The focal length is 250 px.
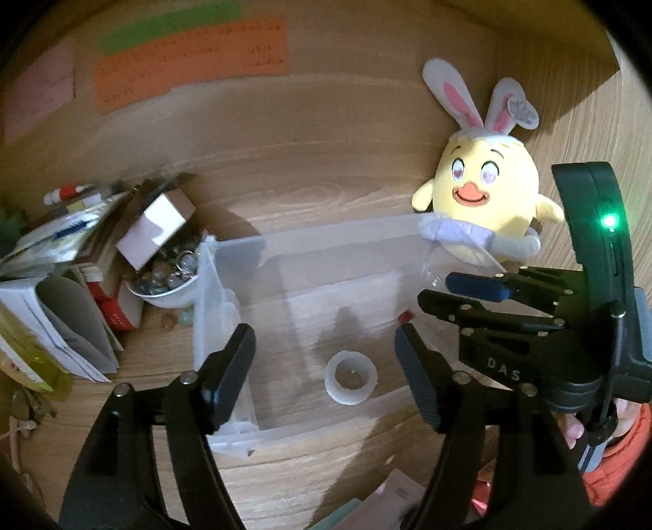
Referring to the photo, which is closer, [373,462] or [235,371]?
[235,371]

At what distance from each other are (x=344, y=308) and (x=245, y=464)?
0.576 feet

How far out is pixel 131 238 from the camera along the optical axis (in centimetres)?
17.4

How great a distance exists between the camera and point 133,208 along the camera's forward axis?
0.163m

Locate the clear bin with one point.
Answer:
(228, 310)

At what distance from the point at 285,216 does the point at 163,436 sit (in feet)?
0.917

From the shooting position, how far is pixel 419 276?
0.289 metres

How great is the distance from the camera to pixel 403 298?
262mm

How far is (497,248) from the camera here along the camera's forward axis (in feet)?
0.727

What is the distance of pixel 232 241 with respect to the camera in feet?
0.673

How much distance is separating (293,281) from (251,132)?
0.165 m

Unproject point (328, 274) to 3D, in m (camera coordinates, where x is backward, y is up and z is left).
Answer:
(-0.265, -0.012, -0.003)

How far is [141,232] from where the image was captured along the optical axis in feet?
0.579

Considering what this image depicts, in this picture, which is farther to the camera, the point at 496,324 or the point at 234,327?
the point at 234,327

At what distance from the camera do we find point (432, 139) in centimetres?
30.3

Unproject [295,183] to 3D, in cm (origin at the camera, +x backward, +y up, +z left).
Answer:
(-28.7, 9.5, 3.6)

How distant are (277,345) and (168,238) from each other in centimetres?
13.9

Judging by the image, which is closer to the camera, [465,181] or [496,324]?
[496,324]
